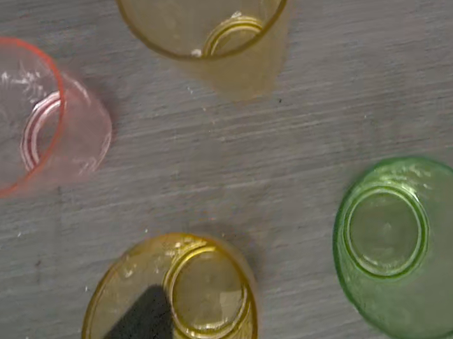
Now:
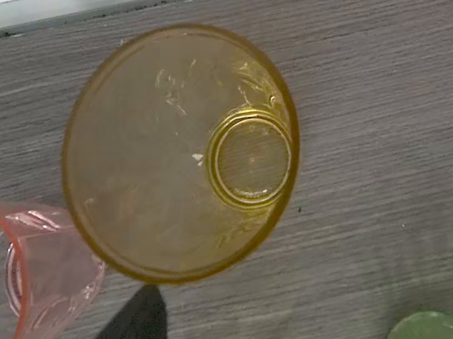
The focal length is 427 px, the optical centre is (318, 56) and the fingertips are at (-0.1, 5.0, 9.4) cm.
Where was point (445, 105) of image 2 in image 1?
[403, 25]
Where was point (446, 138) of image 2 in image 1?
[403, 51]
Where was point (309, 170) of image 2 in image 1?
[290, 70]
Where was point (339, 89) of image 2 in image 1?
[318, 8]
